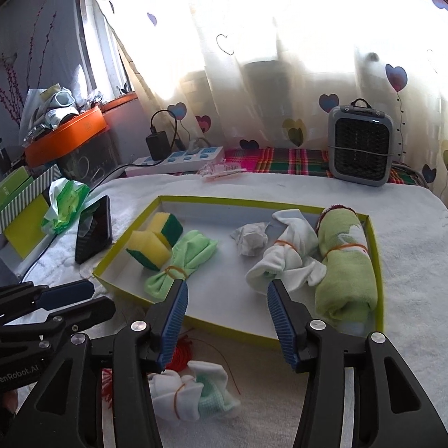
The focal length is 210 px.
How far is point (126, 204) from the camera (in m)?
0.368
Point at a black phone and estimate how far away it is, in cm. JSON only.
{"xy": [94, 234], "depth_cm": 29.7}
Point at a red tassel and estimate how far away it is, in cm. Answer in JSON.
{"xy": [181, 355], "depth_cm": 14.7}
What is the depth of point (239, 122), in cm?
43.8
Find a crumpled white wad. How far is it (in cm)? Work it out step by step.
Location: (251, 238)
Opposite edges: (250, 223), (250, 256)
Apparent size = 256 − 223 = 33 px
Real size ≈ 3.4 cm
Distance = focal length × real size ÷ apparent size = 210 × 3.4 ÷ 33 = 21.6 cm
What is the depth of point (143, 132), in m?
0.543
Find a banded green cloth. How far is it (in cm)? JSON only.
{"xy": [182, 265], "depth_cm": 20.6}
